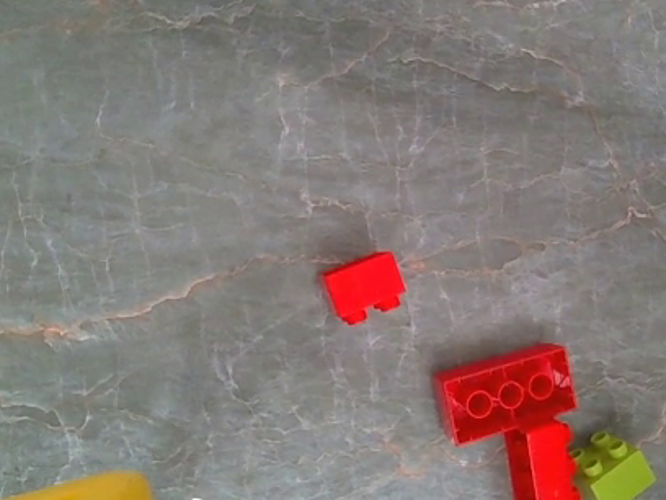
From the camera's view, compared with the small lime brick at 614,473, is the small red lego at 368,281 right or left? Left
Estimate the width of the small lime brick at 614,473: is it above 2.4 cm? Yep
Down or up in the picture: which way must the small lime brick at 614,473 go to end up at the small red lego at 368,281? Up
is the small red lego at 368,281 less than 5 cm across Yep
